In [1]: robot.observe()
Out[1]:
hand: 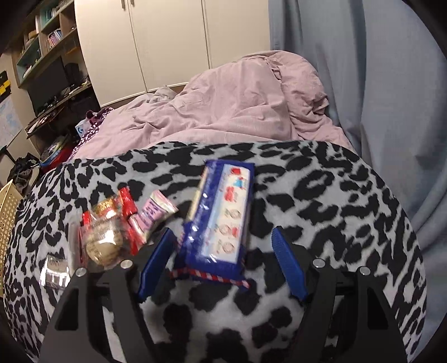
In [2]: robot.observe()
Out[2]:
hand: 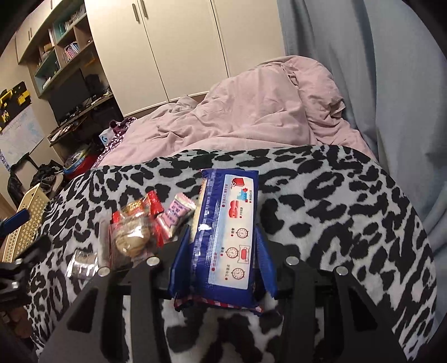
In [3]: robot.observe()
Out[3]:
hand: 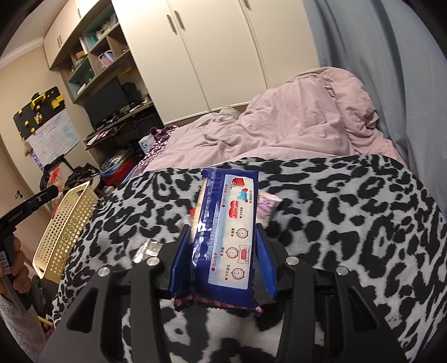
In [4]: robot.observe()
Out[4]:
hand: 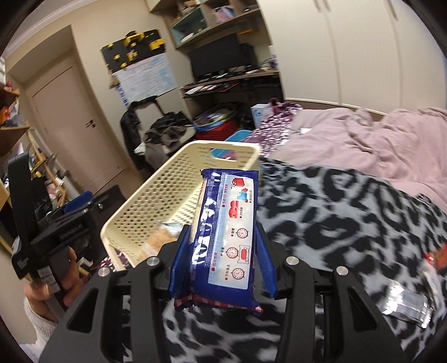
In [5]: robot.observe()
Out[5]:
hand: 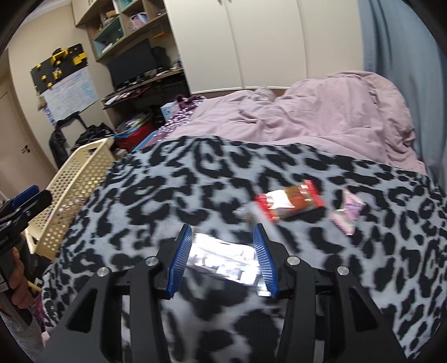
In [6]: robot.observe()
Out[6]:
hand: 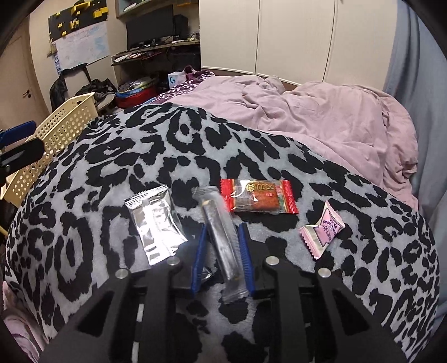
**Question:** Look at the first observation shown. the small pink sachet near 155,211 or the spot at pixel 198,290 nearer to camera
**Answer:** the spot at pixel 198,290

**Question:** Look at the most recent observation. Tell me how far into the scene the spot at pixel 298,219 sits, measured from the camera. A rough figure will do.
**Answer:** Its depth is about 138 millimetres.

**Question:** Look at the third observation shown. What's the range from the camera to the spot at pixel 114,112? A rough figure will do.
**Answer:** Around 1587 millimetres.

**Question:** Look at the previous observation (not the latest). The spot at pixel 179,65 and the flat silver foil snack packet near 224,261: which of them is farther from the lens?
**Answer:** The spot at pixel 179,65 is deeper.

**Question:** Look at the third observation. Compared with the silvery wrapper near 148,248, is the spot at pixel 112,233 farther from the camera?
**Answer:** yes

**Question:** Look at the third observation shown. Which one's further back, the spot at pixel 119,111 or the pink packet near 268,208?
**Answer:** The farther one is the spot at pixel 119,111.

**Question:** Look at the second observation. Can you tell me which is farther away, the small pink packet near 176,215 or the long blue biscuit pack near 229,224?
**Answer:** The small pink packet is farther.

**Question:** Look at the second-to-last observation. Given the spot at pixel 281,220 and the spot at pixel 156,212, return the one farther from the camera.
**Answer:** Farther: the spot at pixel 156,212

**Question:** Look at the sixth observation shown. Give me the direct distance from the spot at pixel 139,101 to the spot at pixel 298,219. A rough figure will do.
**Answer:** I get 1760 millimetres.

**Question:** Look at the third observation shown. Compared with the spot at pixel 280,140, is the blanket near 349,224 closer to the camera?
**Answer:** yes

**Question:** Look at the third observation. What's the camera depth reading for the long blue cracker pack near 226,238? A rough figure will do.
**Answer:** Depth: 107 millimetres.

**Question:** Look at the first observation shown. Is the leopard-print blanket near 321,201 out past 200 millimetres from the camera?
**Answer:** no

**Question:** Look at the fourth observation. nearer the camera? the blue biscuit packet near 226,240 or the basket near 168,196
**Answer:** The blue biscuit packet sits closer.

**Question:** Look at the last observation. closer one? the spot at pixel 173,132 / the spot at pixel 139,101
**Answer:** Looks like the spot at pixel 173,132.

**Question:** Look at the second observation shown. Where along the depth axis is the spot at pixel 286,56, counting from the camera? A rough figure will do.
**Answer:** It's roughly 742 millimetres from the lens.

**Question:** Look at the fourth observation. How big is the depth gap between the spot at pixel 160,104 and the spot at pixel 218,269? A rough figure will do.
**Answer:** About 1841 millimetres further away.

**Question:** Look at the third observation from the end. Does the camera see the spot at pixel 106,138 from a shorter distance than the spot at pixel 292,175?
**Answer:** no

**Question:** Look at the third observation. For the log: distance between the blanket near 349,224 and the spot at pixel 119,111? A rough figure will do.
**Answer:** I get 2296 millimetres.

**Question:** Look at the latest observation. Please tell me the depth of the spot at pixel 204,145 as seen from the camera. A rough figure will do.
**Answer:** I'd say 193 millimetres.

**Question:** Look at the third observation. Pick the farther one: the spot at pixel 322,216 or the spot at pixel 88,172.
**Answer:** The spot at pixel 88,172 lies farther out.

